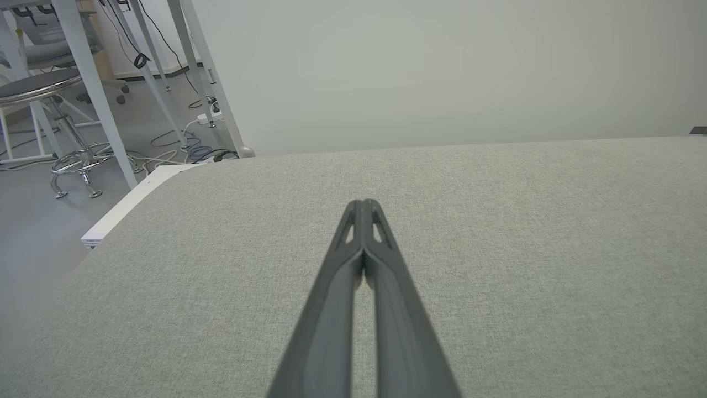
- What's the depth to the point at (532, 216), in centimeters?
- around 29.5 centimetres
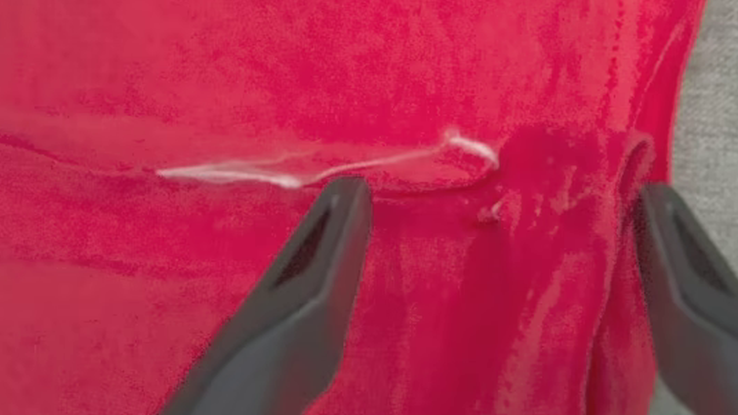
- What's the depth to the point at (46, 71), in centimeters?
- around 15.5 centimetres
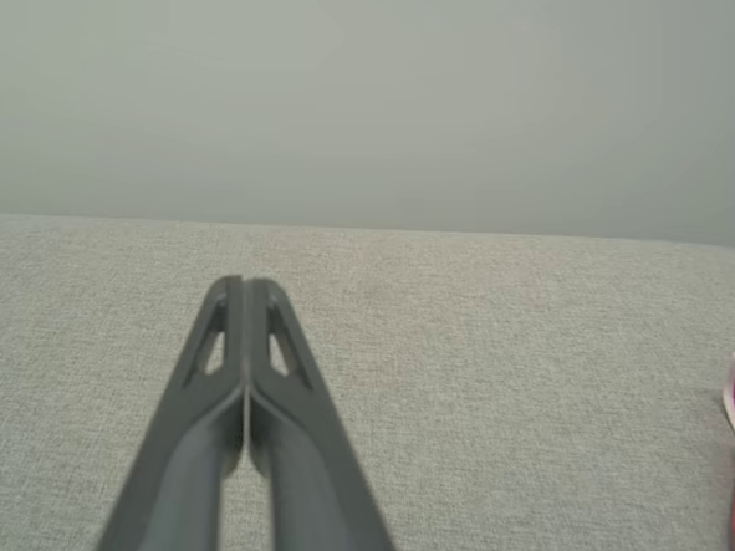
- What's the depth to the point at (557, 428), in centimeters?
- around 31.5 centimetres
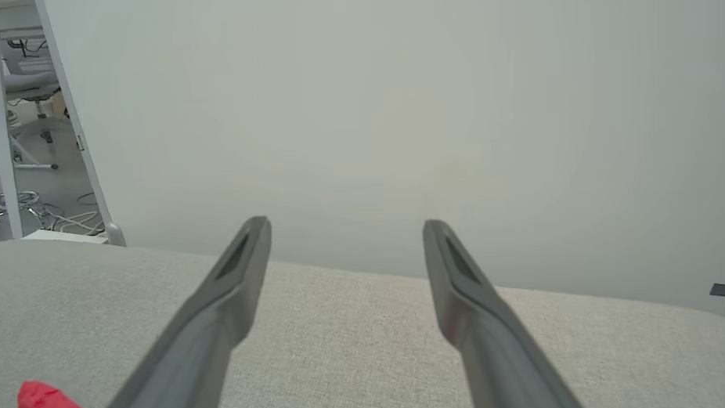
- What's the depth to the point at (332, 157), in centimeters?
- around 64.3 centimetres
